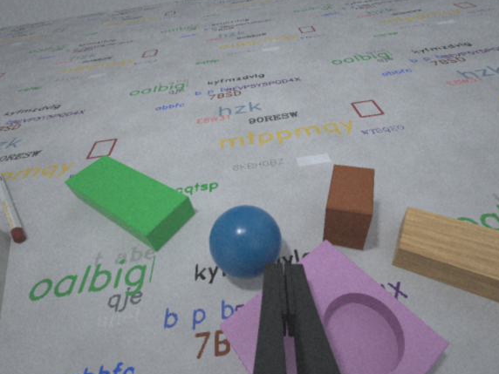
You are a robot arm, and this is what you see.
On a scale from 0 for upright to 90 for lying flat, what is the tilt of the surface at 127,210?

90°

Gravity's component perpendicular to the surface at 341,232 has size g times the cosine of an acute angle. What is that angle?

90°

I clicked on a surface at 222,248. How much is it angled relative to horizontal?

52°

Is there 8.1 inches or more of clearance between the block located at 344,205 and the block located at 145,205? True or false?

false

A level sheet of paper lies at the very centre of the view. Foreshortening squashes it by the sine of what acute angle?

45°

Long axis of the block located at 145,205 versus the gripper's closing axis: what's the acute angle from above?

34°

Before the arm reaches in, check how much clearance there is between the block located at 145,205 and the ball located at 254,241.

1.5 inches

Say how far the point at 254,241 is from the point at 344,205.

2.1 inches

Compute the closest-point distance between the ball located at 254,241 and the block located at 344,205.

1.1 inches

